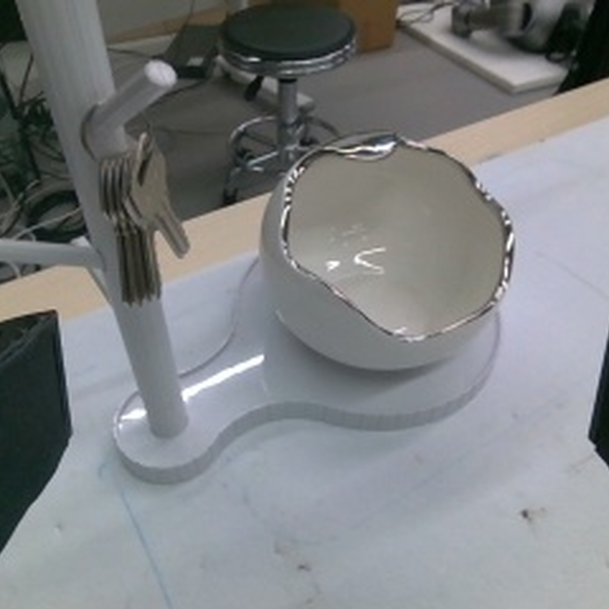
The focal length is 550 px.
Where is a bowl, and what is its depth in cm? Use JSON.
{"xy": [386, 229], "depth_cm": 34.7}
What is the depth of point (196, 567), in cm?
25.7
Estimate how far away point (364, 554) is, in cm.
26.1
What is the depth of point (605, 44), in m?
1.213
